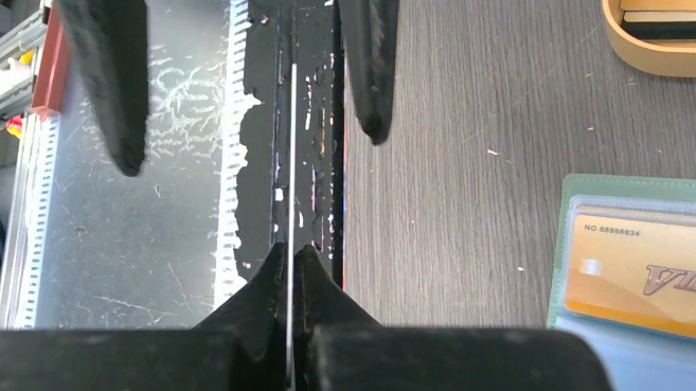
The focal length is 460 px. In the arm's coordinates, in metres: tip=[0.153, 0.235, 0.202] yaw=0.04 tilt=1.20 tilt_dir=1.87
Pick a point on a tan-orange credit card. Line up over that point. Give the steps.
Tan-orange credit card: pixel (660, 273)
Spot straight below the gripper: (452, 286)
Offset right in the image ~ 0.110 m
Offset up in the image ~ 0.001 m
Image right, in the arm's axes = (cos(yaw), sin(yaw)) = (cos(0.04), sin(0.04)) = (0.999, 0.040)
Image up, in the arm's axes = (-sin(yaw), cos(yaw)) = (-0.040, 0.999)
Move = offset right * image right + offset up * image up = 0.110 * (0.999, 0.040) + 0.001 * (-0.040, 0.999) = (0.110, 0.005) m
Target = tip + move = (0.153, 0.235) + (0.110, 0.005) = (0.263, 0.240) m
Distance to move = sqrt(0.110**2 + 0.005**2) = 0.110 m
Lined up already (within 0.02 m)? 0.110 >= 0.02, so no
